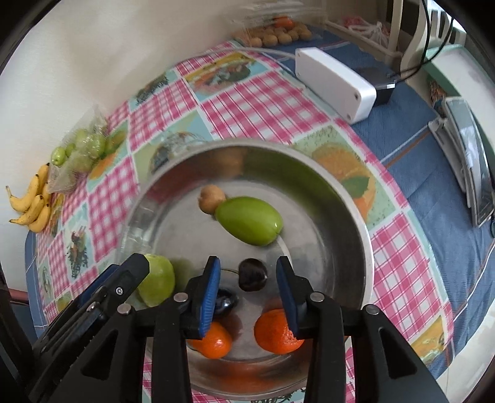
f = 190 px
Okay, and how long is the smooth oval green fruit @ x=248, y=219 in millimeters?

50

How wide is the smooth oval green fruit @ x=248, y=219, for grasping purposes in millimeters?

36

Measure the width of the dark round plum-like fruit @ x=253, y=273 from the image. In millimeters, please.

23

